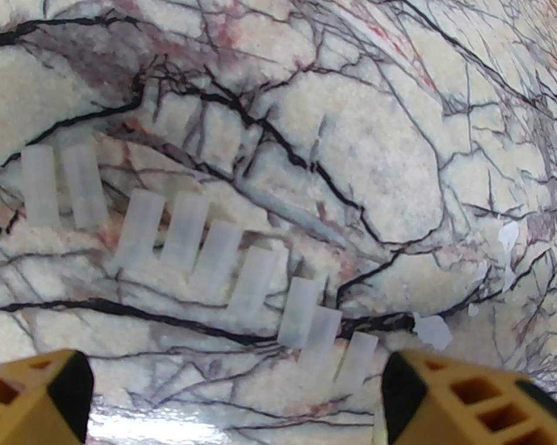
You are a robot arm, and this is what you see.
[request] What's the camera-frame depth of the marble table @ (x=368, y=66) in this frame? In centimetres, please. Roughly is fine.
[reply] 23 centimetres.
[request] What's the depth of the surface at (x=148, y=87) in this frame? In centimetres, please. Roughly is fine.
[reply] 18 centimetres.
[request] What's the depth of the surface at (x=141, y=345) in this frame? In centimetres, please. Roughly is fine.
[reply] 17 centimetres.
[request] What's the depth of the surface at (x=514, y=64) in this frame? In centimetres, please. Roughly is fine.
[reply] 31 centimetres.
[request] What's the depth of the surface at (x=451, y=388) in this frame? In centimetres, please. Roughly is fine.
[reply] 8 centimetres.
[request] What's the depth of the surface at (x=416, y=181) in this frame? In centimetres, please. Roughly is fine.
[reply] 24 centimetres.
